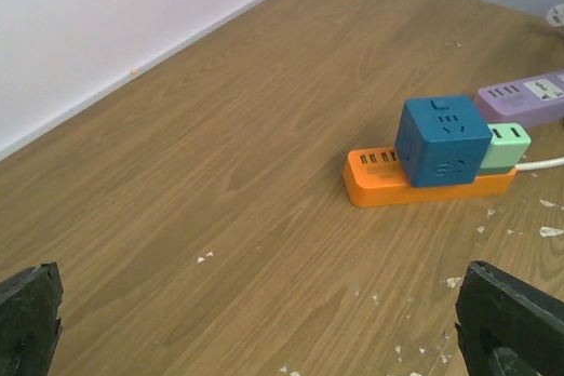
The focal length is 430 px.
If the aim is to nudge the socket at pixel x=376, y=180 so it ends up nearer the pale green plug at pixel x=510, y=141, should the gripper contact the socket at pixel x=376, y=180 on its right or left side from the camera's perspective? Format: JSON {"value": "left"}
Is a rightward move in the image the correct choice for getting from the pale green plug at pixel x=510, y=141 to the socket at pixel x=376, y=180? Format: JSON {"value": "no"}
